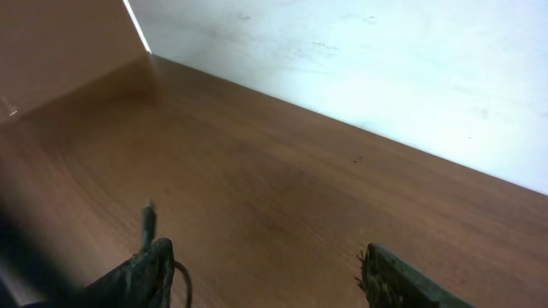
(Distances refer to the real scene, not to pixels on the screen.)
Q: Could you work out the distance between point (380,27) and point (367,58)? No need to be exact.
A: Roughly 5 centimeters.
Q: Is the distance from the camera to point (367,58) greater than the distance to point (308,139)?
A: No
Q: Not the pixel distance, the real one: how far is point (241,68) from the pale wall at (385,59)? No need to be exact.
A: Approximately 36 centimeters.
Q: Which object, the pale wall at (385,59) or point (213,155), has more distance to the camera?
A: Probably point (213,155).
Q: From the camera's point of view, is point (380,27) or point (178,50) farther away?
A: I'd go with point (178,50).
